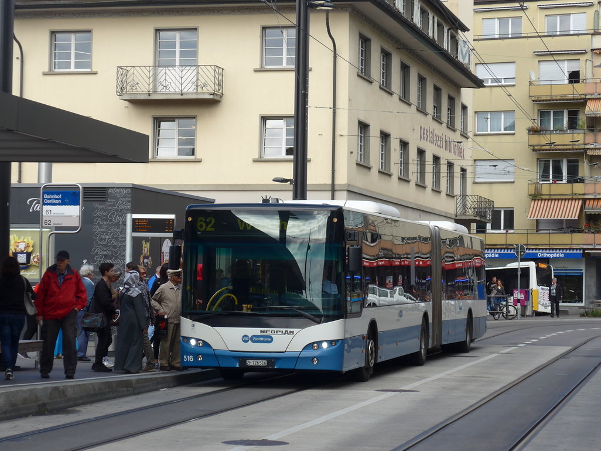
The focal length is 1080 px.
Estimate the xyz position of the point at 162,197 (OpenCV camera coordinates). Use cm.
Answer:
(-310, -64, 2414)

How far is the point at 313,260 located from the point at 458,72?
3135 cm

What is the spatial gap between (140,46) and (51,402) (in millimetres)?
24773

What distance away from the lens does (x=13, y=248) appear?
978 inches

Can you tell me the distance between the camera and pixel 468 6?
4967cm

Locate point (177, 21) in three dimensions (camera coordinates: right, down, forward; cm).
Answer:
(-404, -669, 3524)

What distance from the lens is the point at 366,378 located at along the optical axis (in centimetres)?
1662

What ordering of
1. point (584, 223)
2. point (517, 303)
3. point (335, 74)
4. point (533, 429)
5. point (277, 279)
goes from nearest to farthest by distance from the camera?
1. point (533, 429)
2. point (277, 279)
3. point (335, 74)
4. point (517, 303)
5. point (584, 223)

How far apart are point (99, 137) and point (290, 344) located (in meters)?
4.28

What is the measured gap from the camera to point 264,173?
34521 millimetres

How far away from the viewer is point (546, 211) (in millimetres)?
63531

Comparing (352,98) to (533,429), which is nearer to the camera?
(533,429)

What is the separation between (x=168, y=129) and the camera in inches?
1402

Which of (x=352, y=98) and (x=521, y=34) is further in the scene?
(x=521, y=34)

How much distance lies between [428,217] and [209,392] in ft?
102

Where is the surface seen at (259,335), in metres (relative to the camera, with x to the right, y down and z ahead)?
(-0.58, 1.55, 15.18)

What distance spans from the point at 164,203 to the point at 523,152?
45.1 metres

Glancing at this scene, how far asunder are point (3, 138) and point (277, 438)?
473cm

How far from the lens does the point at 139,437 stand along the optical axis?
9917mm

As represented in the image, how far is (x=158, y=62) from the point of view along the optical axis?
116 ft

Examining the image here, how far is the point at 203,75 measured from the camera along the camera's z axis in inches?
1366

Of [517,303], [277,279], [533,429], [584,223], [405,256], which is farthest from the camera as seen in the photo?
[584,223]

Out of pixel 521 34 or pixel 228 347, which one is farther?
pixel 521 34
